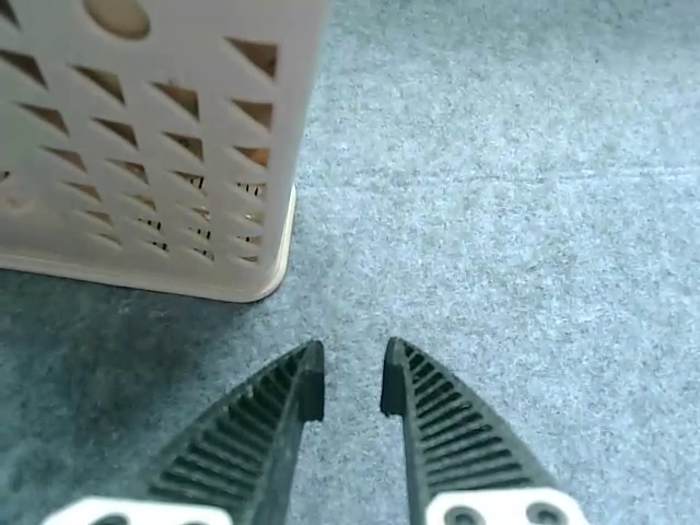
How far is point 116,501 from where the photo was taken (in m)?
0.075

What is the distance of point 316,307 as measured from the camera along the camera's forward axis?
0.701 feet

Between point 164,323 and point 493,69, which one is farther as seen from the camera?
point 493,69

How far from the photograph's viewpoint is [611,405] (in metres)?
0.223

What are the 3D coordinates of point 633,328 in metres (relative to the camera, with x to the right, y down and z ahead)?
(0.132, 0.033, 0.244)

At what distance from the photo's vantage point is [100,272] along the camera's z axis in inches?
7.42

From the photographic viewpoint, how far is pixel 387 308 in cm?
22.1

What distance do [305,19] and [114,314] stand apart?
0.152 metres

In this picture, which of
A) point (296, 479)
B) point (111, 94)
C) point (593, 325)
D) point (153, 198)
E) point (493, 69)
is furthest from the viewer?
point (493, 69)

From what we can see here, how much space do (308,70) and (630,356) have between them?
212mm

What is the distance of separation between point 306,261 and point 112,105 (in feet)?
0.407

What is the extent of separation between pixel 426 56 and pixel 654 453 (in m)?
0.242

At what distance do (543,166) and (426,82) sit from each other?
83 mm

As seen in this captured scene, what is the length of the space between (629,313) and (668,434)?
0.191ft

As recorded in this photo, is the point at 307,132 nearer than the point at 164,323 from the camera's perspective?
No

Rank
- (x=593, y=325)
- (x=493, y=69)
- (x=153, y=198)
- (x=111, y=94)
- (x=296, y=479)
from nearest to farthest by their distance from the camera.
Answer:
(x=111, y=94) < (x=153, y=198) < (x=296, y=479) < (x=593, y=325) < (x=493, y=69)

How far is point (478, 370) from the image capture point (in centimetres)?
21.7

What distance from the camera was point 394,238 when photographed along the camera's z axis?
23.8cm

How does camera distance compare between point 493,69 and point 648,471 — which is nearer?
point 648,471

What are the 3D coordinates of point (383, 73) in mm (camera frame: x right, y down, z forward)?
(11, -109, 285)

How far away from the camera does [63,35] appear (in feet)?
0.297

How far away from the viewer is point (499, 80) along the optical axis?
0.997ft

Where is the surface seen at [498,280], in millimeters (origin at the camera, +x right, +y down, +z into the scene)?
(65, 9, 240)
